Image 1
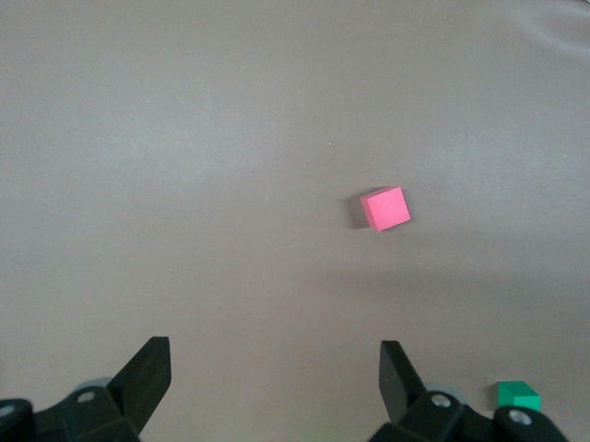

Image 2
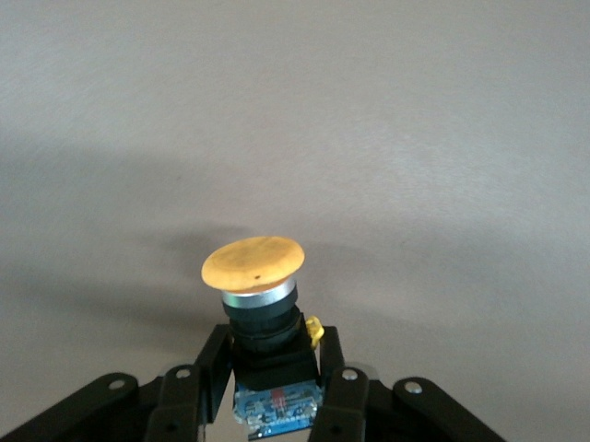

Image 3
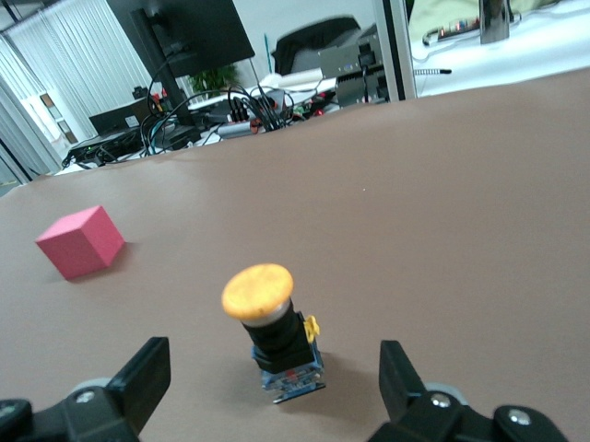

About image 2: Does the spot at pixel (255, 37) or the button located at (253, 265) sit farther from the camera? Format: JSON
{"result": "spot at pixel (255, 37)"}
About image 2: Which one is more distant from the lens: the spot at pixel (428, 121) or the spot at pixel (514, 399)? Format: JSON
{"result": "spot at pixel (514, 399)"}
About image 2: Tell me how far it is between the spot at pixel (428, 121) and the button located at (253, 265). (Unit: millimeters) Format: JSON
{"result_mm": 129}
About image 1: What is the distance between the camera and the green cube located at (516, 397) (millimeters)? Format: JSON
{"result_mm": 654}
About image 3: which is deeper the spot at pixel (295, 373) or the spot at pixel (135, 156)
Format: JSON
{"result": "spot at pixel (135, 156)"}
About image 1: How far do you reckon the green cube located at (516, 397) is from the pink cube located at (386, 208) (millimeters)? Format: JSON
{"result_mm": 434}
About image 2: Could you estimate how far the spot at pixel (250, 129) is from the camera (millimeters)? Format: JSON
{"result_mm": 183}
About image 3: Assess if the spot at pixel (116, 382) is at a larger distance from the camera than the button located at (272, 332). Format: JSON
{"result": false}
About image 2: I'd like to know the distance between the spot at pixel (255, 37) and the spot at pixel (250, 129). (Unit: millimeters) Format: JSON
{"result_mm": 45}
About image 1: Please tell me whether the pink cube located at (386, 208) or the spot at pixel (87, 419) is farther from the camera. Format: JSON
{"result": "pink cube located at (386, 208)"}
